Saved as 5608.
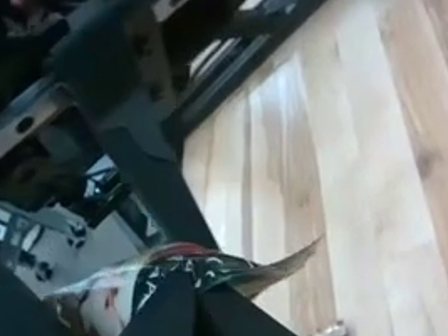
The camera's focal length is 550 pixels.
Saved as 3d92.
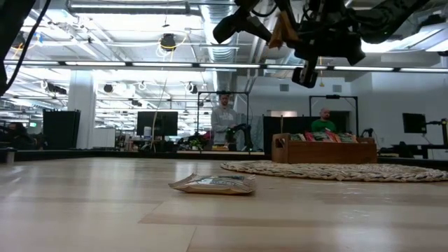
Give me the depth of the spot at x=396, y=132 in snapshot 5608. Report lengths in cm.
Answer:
44.7
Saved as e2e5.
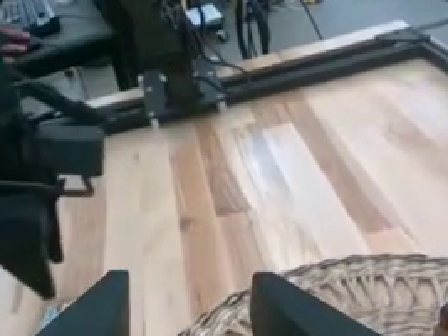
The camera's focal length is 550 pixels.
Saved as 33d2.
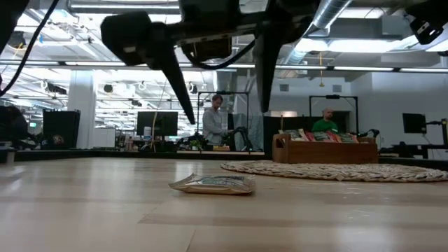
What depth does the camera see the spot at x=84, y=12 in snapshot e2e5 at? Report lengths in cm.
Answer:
133.6
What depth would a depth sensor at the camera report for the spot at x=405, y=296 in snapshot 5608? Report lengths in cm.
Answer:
36.7
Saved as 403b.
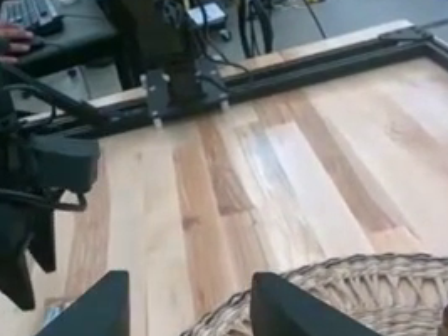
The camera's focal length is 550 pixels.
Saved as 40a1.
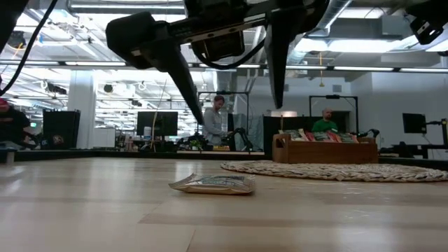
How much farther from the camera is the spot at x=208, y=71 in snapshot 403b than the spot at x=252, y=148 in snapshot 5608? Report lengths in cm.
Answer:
26.4
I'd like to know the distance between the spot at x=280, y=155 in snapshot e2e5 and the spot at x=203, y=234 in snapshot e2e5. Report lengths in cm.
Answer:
17.2
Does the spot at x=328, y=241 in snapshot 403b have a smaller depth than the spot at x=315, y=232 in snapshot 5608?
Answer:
No
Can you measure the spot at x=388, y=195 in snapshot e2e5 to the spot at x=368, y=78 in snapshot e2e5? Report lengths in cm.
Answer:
30.9
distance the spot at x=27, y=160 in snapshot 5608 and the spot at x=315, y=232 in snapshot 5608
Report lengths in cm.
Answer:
33.5
